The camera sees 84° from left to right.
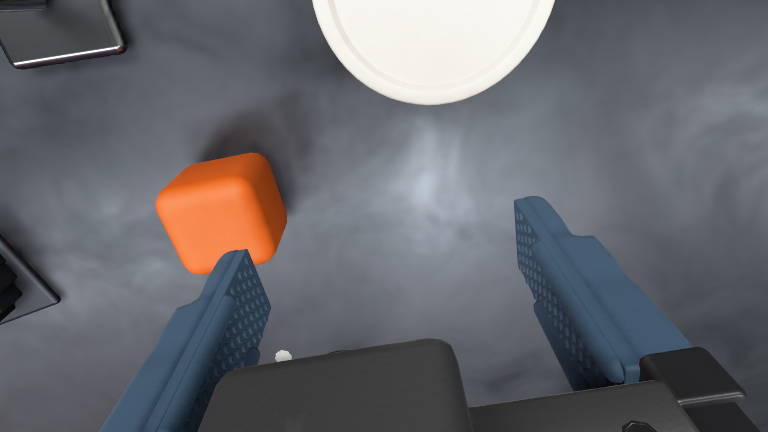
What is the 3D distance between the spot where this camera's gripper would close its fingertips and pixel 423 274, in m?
0.097

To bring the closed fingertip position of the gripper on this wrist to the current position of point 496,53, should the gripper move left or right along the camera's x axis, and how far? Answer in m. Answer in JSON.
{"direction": "right", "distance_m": 0.039}

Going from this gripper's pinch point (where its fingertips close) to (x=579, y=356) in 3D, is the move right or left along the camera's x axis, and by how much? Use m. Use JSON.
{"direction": "right", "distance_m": 0.048}

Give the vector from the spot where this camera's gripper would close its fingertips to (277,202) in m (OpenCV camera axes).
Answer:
(-0.052, -0.021, 0.052)

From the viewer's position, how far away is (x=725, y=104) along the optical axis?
20.7 cm

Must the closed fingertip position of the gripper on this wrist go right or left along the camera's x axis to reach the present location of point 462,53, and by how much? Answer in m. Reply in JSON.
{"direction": "right", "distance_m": 0.027}

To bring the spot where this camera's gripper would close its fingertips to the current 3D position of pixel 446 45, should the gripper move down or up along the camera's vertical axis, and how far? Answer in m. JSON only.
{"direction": "up", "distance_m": 0.073}

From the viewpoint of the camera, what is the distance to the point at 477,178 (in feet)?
0.729

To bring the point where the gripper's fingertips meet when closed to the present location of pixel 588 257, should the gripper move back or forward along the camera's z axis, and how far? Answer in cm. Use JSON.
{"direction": "back", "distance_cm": 4.7}

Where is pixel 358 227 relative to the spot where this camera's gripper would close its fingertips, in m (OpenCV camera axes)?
(-0.014, -0.009, 0.077)

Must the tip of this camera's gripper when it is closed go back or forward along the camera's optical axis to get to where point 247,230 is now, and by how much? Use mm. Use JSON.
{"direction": "forward", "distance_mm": 26}

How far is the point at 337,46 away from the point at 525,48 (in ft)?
0.210

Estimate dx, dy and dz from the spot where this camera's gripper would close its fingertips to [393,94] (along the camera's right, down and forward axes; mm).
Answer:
(3, -58, -5)

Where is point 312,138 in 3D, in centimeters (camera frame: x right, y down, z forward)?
(-3.5, -3.8, 21.1)

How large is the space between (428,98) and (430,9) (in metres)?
0.029

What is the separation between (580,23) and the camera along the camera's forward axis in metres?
0.189

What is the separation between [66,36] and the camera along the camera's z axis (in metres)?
0.180

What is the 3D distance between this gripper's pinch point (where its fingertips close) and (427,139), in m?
0.079

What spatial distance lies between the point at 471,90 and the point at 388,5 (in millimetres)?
40

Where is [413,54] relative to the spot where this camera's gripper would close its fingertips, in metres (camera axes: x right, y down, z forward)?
(0.010, -0.071, -0.010)
